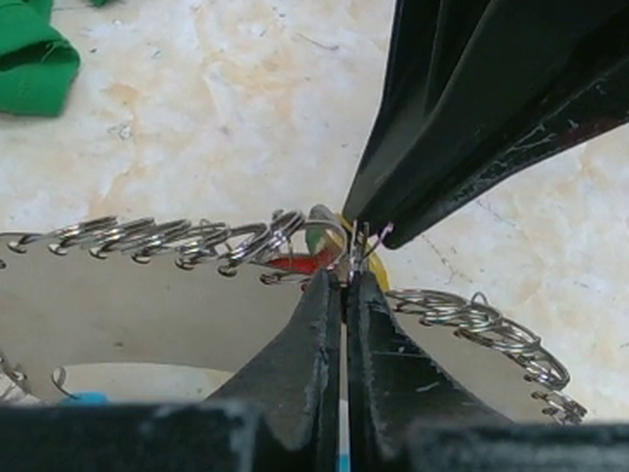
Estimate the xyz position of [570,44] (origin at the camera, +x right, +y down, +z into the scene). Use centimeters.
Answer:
(4.2, -3.1, 10.7)

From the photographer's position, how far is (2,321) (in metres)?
0.176

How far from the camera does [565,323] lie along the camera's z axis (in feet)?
0.975

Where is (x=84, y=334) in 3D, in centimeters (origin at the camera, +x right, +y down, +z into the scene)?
(-5.7, 2.4, 17.3)

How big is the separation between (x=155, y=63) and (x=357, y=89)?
0.112m

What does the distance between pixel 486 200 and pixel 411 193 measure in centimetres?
19.8

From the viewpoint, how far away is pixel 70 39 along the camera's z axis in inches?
14.78

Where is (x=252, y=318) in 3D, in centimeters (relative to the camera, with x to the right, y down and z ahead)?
(-1.5, 1.9, 16.2)

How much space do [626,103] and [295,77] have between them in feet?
0.892

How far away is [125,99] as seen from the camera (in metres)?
0.353

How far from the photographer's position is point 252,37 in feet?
1.265

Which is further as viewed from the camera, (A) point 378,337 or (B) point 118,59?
(B) point 118,59

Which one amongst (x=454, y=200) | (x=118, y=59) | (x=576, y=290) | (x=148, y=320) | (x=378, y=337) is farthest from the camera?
(x=118, y=59)

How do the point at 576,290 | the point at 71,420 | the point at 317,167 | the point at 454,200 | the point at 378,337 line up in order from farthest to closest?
1. the point at 317,167
2. the point at 576,290
3. the point at 454,200
4. the point at 378,337
5. the point at 71,420

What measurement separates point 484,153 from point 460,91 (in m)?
0.016

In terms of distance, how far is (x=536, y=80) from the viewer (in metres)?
0.115

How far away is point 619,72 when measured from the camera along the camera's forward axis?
10.8 centimetres

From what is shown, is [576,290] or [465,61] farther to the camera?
[576,290]

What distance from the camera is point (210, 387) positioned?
272 mm

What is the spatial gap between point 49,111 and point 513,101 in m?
0.278

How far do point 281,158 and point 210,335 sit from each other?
181 millimetres

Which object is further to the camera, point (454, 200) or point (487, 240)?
point (487, 240)

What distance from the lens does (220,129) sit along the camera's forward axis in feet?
1.135
